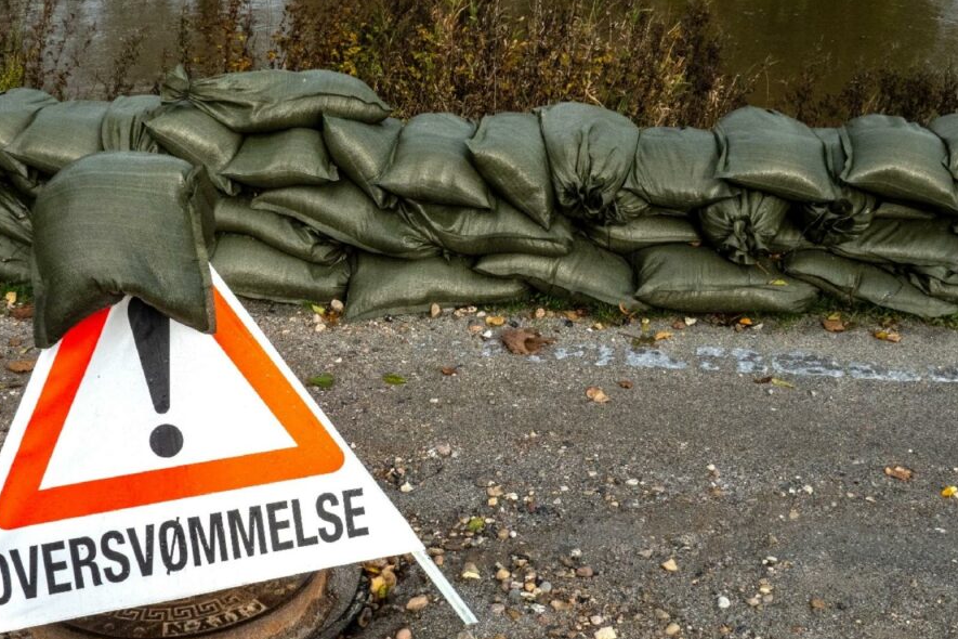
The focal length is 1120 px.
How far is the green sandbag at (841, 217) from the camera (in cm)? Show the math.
Edge pixels: (801, 230), (876, 200)
True size ≈ 35.6 cm
Apparent size = √((876 - 801)² + (230 - 200)²) = 81 px
Distance = focal length · true size / apparent size = 1120 · 35.6 / 81 = 492.2 cm
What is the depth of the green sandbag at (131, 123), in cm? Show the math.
Edge pixels: (100, 143), (156, 144)
True size ≈ 25.4 cm
Apparent size = √((156 - 100)² + (144 - 143)²) = 56 px
Distance = focal length · true size / apparent size = 1120 · 25.4 / 56 = 508.0 cm
